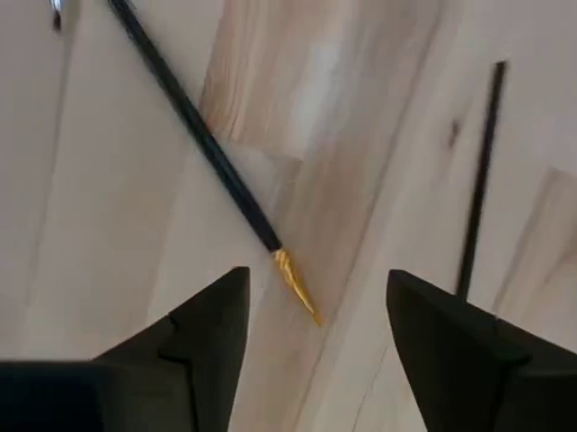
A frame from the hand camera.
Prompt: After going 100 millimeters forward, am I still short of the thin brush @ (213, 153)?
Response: no

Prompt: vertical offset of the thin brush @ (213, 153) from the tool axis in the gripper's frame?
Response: up by 28 millimeters

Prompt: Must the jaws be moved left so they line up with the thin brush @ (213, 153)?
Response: yes

